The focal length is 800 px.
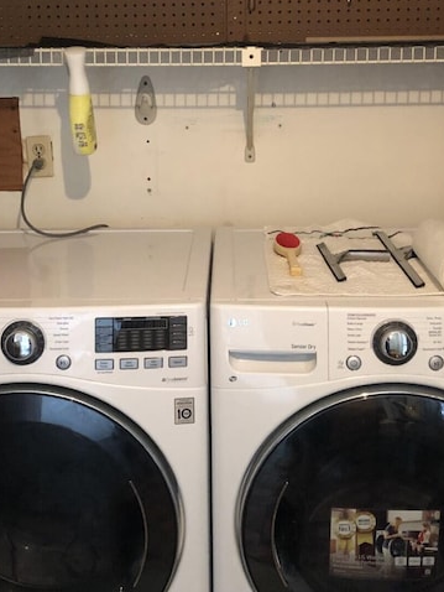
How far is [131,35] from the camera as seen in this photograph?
1982mm

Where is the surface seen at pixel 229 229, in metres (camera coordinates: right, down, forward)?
(0.02, -0.17, 2.04)

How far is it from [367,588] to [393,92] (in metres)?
1.18

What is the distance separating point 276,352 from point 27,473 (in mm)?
539

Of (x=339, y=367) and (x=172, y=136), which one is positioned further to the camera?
(x=172, y=136)

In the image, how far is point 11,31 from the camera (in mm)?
1980

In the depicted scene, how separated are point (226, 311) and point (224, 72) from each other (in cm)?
80

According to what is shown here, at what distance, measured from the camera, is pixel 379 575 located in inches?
63.8

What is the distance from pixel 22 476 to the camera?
158cm

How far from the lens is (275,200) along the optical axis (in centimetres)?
211

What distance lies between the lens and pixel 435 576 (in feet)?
5.33

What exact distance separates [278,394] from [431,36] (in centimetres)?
101

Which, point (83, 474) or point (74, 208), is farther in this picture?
point (74, 208)

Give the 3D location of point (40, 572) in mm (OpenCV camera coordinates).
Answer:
(-364, 549, 1642)

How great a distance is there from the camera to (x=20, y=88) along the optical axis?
2.04m

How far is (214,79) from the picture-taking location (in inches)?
79.6

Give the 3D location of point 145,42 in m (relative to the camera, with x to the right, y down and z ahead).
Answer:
(-0.20, -0.65, 1.98)

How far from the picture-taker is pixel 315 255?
5.83 feet

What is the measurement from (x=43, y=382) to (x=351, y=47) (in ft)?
3.25

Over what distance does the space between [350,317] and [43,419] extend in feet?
1.98

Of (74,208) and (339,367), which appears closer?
(339,367)
